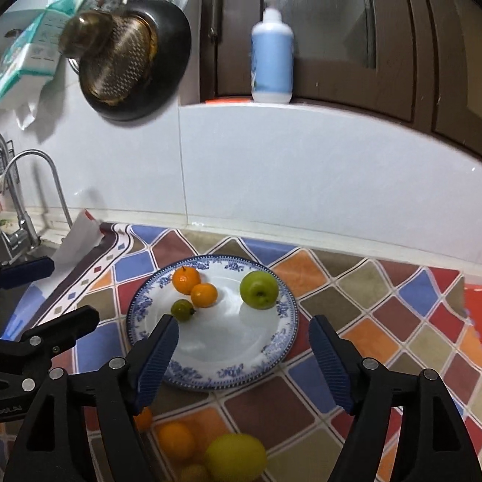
Input: If the green apple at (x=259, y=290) and the dull green fruit at (x=181, y=308) traded places in a tray, with the green apple moving to where the dull green fruit at (x=181, y=308) is, which way in the image would the green apple move, right or left?
Output: Left.
Input: Suppose a light puff of air blows the dull green fruit at (x=181, y=308) slightly toward the camera's left. Do the dull green fruit at (x=181, y=308) and the green apple end up closer together or further apart?
Output: Further apart.
